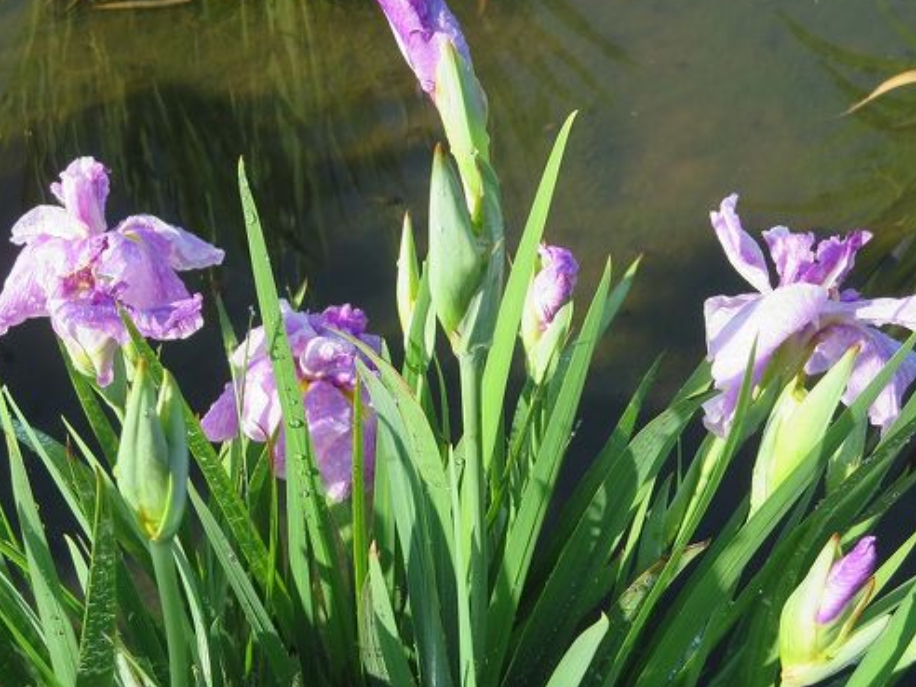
Side to side, the width of the pale green bud at (451,246) is about 2 centimeters.
Edge to edge, the green sheath at bud base at (153,455) spans 3 centimeters.
Based on the photo, the length of the green sheath at bud base at (153,455) is estimated at 7 centimeters.
In the real world, the longest dimension of the pale green bud at (451,246) is about 8 centimeters.
